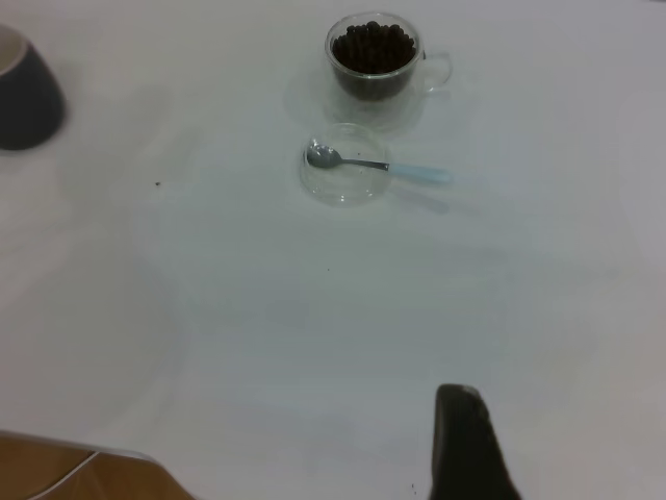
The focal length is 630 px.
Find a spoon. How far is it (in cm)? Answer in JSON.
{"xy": [323, 156], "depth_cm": 59.1}
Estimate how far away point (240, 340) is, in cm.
50.1
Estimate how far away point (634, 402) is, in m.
0.47
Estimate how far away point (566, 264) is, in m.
0.53
